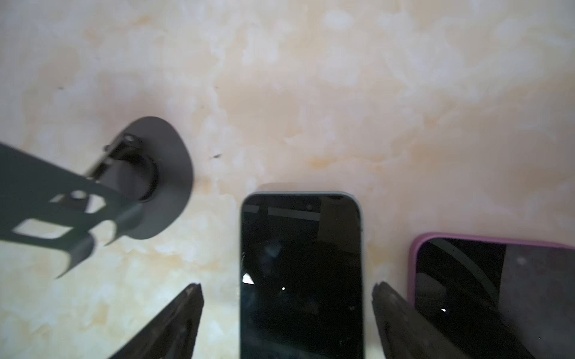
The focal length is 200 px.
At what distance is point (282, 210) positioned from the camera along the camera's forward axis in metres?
0.118

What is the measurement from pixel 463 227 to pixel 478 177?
0.025 metres

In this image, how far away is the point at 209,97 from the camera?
145 mm

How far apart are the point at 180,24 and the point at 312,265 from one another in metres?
0.188

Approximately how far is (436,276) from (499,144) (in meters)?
0.071

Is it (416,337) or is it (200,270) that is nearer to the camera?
(416,337)

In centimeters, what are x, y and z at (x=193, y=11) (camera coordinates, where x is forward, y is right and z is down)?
(15.3, -7.0, -12.0)

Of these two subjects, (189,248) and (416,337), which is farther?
(189,248)

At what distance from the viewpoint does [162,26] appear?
6.26 inches

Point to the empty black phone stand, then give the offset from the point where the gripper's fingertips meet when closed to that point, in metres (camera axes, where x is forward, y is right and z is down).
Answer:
(149, 180), offset (0.049, -0.098, -0.051)

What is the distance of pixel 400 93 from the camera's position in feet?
0.381

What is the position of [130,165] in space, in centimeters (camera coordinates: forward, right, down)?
(14.9, -11.5, -1.0)

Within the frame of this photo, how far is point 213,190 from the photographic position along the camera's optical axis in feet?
0.457

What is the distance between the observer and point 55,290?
16.7 centimetres

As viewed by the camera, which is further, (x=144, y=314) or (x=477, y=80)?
(x=144, y=314)

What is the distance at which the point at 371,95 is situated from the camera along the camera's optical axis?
0.393ft

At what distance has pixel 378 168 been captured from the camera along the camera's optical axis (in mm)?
116

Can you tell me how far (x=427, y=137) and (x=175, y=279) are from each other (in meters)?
0.181

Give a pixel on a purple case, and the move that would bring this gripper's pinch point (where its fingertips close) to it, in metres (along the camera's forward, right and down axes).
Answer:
(466, 279), offset (-0.001, 0.085, -0.007)
